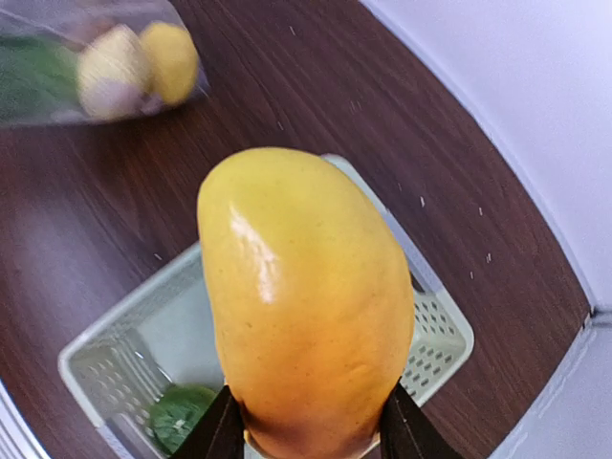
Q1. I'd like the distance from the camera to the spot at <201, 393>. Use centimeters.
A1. That's 24.2 centimeters.

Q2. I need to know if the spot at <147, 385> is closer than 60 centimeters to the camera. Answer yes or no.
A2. Yes.

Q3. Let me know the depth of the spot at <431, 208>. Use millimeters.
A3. The depth is 355 millimeters.

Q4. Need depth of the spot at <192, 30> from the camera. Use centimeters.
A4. It's roughly 35.6 centimeters from the lens.

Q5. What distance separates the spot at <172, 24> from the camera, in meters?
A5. It's 0.269 meters away.

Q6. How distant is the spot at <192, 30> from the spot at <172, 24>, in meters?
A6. 0.103 meters

